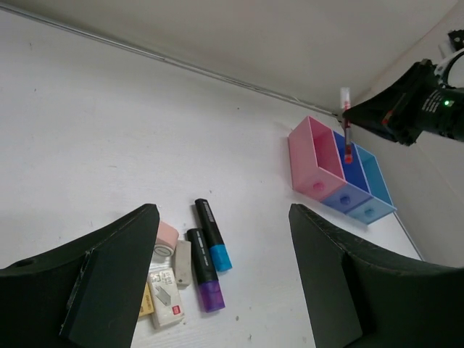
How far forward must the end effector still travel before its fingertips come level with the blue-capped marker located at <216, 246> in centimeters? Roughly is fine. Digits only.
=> 8
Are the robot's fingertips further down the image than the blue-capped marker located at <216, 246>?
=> No
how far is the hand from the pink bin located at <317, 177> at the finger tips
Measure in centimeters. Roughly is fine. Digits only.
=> 42
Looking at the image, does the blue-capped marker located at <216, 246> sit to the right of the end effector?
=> No
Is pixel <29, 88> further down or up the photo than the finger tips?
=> Up
